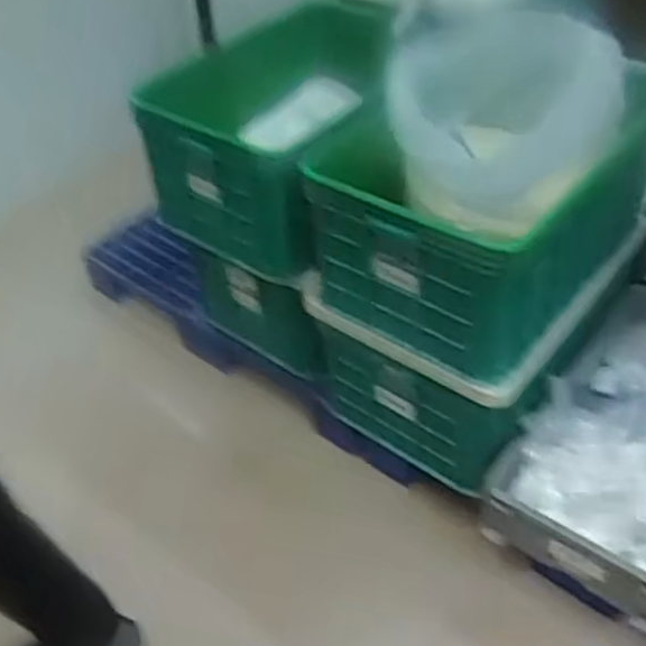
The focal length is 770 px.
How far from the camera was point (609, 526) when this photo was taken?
1381 millimetres

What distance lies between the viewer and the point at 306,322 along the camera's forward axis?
159.7 cm

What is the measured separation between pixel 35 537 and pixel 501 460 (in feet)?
2.817

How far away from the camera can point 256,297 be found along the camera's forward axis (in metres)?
1.768

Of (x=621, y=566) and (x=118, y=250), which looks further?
(x=118, y=250)

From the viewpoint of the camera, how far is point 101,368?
226.2 centimetres

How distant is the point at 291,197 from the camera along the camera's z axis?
136.7 cm

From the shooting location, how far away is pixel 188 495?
208.7 cm

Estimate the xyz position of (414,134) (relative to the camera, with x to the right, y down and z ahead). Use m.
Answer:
(0.190, -0.395, 1.605)

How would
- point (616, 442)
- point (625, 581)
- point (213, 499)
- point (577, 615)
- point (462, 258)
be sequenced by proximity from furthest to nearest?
point (213, 499), point (577, 615), point (616, 442), point (625, 581), point (462, 258)

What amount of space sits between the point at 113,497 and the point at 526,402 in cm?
120.6

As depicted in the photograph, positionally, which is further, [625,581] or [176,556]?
[176,556]

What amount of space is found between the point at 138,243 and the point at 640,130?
4.510ft

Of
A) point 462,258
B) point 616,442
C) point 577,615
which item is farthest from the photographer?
point 577,615

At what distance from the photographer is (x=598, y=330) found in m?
1.751

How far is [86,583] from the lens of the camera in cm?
145.9

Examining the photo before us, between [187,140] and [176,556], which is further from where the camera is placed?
[176,556]

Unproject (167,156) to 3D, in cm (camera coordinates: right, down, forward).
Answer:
(-30.5, -32.7, 148.6)

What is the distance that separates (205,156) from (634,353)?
104.5cm

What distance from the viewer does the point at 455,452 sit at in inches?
58.31

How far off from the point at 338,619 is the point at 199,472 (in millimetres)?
612

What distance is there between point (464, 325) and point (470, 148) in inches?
19.72

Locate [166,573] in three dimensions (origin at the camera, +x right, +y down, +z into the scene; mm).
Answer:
(-322, 511, 1598)
